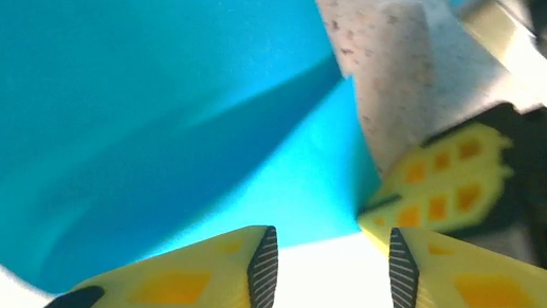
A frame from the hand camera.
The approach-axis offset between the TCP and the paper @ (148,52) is 22 mm.
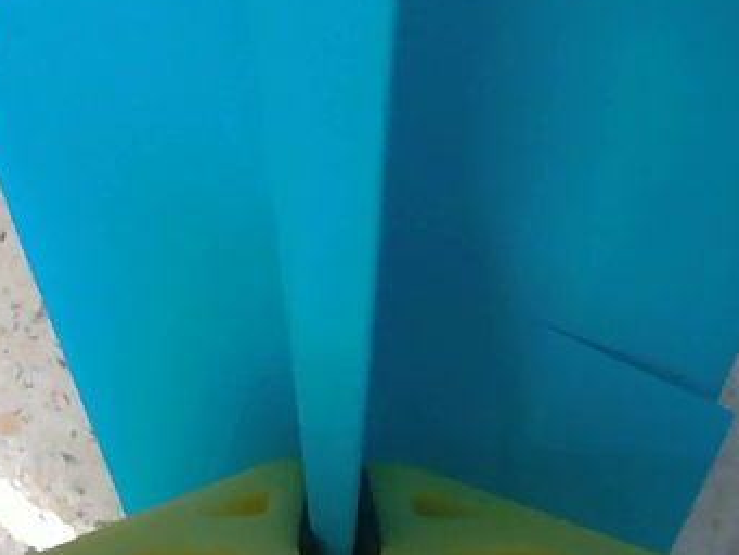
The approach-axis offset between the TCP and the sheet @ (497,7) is 27 mm.
